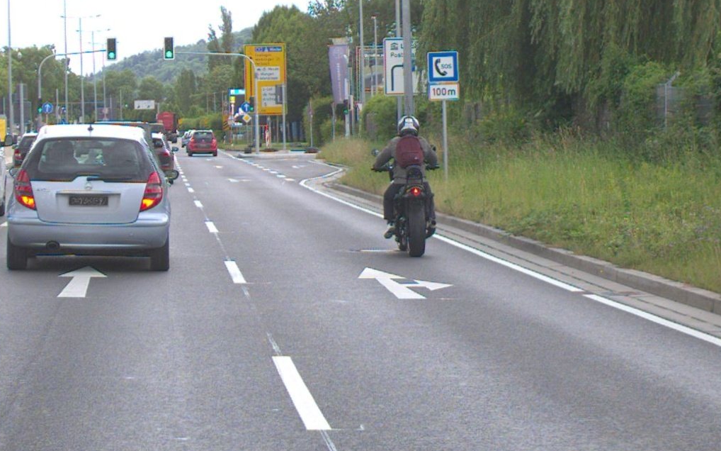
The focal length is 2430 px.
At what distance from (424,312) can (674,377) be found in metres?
5.97

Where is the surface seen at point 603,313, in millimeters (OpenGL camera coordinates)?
(2123, -760, -21413)

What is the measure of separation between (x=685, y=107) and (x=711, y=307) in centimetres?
2426

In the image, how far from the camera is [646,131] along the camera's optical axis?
4879 cm

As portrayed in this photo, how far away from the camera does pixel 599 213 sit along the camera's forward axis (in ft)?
108

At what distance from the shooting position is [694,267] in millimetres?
24753

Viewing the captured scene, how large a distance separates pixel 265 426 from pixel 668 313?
9079mm

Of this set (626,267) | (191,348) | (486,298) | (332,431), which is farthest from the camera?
(626,267)

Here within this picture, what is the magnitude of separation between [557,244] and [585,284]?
4.86 metres

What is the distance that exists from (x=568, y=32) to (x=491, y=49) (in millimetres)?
2113

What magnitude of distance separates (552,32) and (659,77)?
20.5 feet

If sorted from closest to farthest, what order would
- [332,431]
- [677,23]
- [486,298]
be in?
[332,431] → [486,298] → [677,23]

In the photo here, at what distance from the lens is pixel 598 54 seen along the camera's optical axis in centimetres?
5181

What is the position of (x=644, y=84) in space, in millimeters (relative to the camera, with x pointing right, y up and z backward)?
(5763, 2838, -49528)

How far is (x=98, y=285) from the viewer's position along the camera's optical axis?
82.6 ft

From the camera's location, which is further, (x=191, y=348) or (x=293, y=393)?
(x=191, y=348)

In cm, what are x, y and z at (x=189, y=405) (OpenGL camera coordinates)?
(-97, -101, -1376)

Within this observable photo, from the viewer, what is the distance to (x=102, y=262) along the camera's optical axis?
82.3 ft

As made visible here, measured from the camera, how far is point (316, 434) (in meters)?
12.4

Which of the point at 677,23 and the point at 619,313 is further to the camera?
the point at 677,23

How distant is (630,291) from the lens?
24778 mm

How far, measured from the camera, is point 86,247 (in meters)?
24.9
